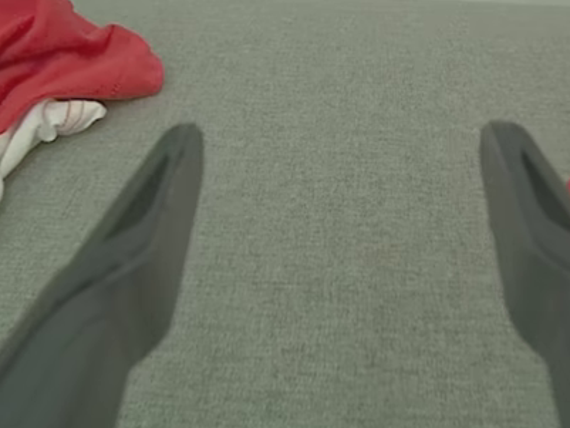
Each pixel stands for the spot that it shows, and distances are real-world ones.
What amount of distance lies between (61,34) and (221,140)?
0.297 ft

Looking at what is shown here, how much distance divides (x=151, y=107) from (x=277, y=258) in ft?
0.368

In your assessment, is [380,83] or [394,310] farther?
[380,83]

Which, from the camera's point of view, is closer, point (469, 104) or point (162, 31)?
point (469, 104)

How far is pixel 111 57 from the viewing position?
0.321m

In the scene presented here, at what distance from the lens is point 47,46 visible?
307 millimetres

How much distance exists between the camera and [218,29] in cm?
37.8

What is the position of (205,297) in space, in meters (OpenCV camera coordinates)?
(-0.026, 0.027, 0.231)

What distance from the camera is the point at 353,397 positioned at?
0.204 m

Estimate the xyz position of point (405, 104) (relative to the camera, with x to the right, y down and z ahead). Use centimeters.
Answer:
(5.5, -5.0, 30.7)

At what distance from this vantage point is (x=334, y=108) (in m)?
0.308

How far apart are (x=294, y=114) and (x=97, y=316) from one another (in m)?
0.234

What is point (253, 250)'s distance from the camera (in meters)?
0.244

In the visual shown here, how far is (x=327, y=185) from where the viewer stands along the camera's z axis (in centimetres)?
26.7

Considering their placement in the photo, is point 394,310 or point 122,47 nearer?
point 394,310

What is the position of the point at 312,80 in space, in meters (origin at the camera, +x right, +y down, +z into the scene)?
(0.013, -0.065, 0.328)

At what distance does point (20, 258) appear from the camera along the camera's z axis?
0.248 metres

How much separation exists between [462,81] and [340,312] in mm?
152

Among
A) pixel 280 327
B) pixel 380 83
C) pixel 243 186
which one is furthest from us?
pixel 380 83

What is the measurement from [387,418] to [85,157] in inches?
6.43

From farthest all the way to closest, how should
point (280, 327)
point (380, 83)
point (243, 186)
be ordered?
point (380, 83) > point (243, 186) > point (280, 327)

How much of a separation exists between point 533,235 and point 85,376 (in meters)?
0.055

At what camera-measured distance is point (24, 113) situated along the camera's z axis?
0.284 metres
